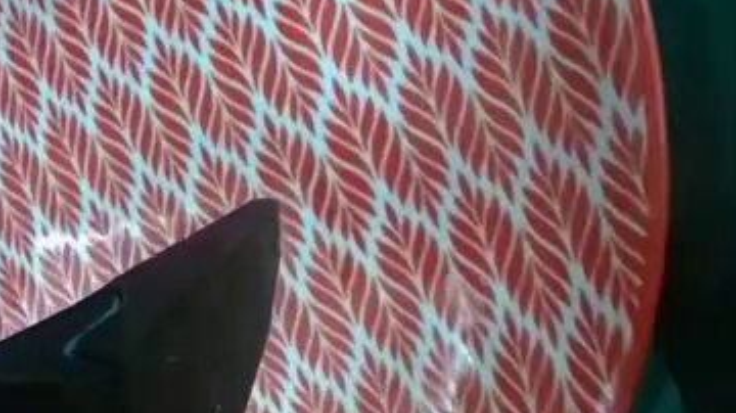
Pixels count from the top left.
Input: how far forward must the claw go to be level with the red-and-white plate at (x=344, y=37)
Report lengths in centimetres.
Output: 1.1 centimetres
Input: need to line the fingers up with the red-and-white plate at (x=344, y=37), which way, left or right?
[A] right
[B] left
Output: B
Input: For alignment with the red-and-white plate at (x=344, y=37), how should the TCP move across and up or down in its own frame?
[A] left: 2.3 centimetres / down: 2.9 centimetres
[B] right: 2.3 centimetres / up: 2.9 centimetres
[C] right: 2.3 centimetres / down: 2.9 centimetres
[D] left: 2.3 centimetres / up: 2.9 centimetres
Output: D
